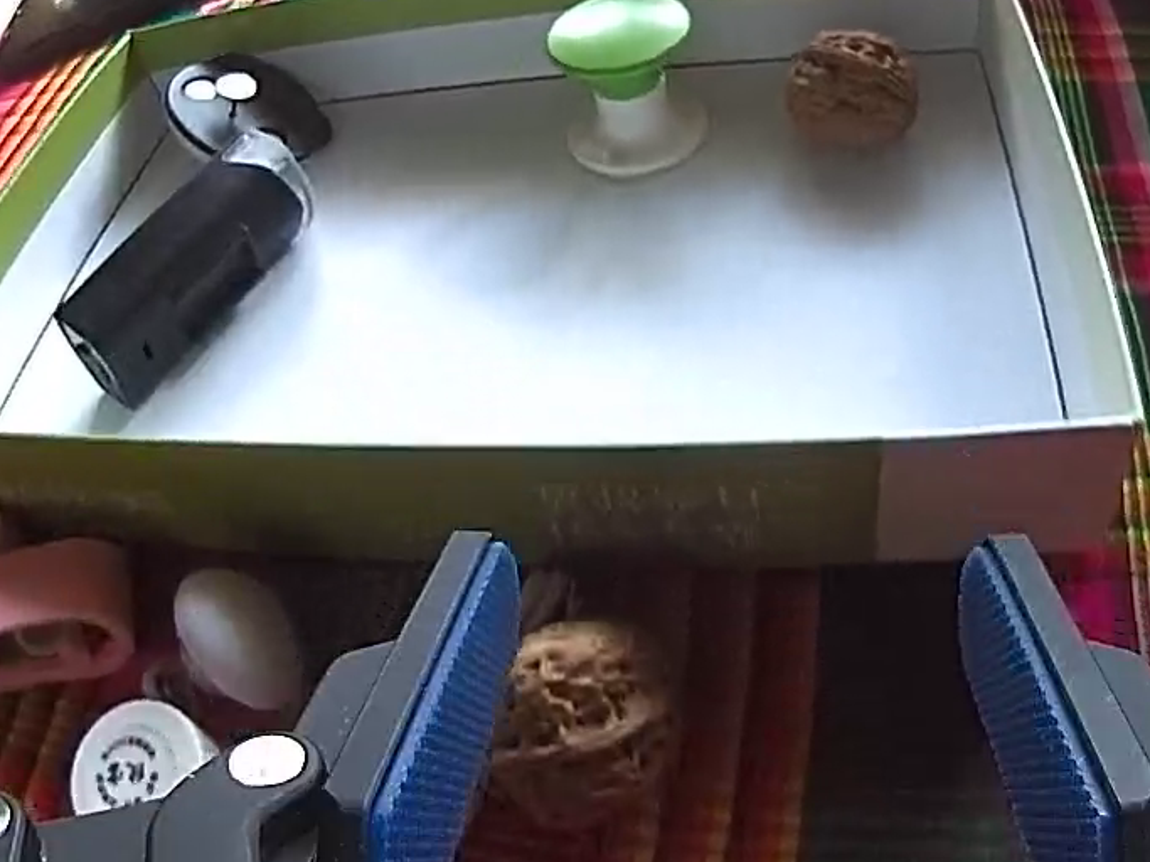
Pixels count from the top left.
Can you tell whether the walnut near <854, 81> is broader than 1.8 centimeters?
yes
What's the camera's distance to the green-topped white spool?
about 22.3 centimeters
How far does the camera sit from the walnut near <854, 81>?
about 22.1 centimeters
